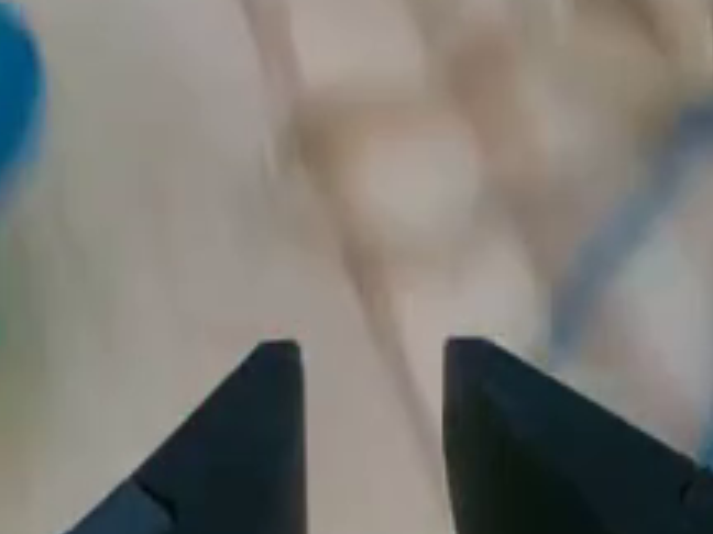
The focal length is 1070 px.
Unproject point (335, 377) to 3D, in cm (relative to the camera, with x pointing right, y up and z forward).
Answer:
(-0.6, -2.8, 27.6)

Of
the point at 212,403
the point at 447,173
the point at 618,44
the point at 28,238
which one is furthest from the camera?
the point at 618,44

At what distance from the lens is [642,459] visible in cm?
8.0

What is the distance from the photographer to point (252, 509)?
7.1cm

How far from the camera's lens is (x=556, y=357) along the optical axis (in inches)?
11.22

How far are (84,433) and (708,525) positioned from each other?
214 mm

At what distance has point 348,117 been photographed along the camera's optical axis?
308mm

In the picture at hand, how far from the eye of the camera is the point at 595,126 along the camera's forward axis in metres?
0.315

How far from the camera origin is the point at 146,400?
26.8 cm

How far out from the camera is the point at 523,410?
0.089m

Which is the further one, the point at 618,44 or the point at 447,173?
the point at 618,44

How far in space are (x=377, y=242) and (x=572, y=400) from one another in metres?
0.202

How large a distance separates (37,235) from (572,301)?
0.144m

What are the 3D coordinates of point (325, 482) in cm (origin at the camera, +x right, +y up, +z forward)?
(-0.8, -5.2, 26.5)

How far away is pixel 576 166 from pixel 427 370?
77 millimetres

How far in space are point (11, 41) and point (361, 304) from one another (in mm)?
112

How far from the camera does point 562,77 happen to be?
32.1 centimetres

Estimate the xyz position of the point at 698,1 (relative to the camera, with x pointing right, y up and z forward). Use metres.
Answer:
(0.106, 0.084, 0.339)

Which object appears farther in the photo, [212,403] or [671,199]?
[671,199]

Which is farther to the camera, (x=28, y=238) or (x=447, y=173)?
(x=447, y=173)

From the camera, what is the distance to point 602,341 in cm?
28.8

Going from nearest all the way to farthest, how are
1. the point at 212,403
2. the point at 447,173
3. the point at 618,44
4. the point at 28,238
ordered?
the point at 212,403, the point at 28,238, the point at 447,173, the point at 618,44

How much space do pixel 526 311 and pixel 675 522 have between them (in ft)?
0.724
